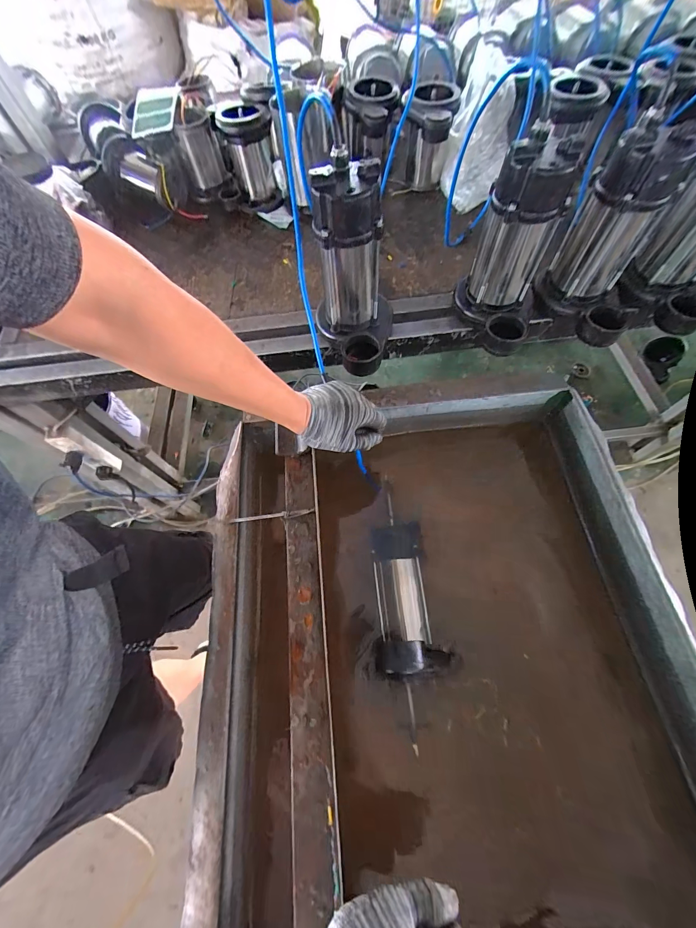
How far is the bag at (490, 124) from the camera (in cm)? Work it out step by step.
Opposite edges: (505, 55), (456, 211)
Physical span ≈ 35.9 cm
Apparent span = √((505 − 456)² + (211 − 55)²) = 164 px
Focal length ≈ 340 px
Depth = focal length × physical span / apparent span = 340 × 35.9 / 164 = 74.4 cm
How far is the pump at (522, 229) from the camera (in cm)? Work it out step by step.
Opposite edges: (583, 73), (486, 348)
Physical span ≈ 44.5 cm
Apparent span = √((583 − 486)² + (348 − 73)²) = 292 px
Depth = focal length × physical span / apparent span = 340 × 44.5 / 292 = 51.8 cm
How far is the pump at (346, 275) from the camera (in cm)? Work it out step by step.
Opposite edges: (344, 147), (355, 376)
Physical span ≈ 33.9 cm
Apparent span = √((355 − 344)² + (376 − 147)²) = 229 px
Depth = focal length × physical span / apparent span = 340 × 33.9 / 229 = 50.3 cm
